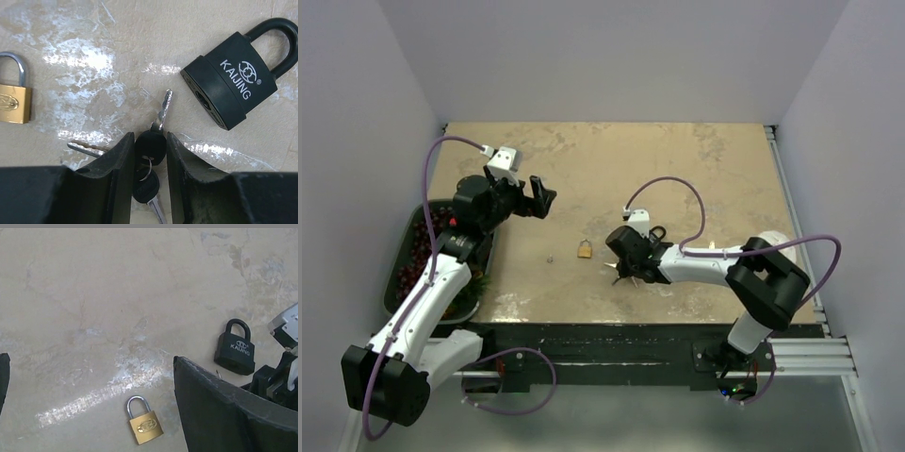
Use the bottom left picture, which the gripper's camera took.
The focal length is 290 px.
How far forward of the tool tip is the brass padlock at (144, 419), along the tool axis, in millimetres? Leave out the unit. 64
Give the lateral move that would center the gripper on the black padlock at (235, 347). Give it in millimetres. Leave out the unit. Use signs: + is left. -201
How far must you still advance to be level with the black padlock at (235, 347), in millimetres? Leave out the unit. 167
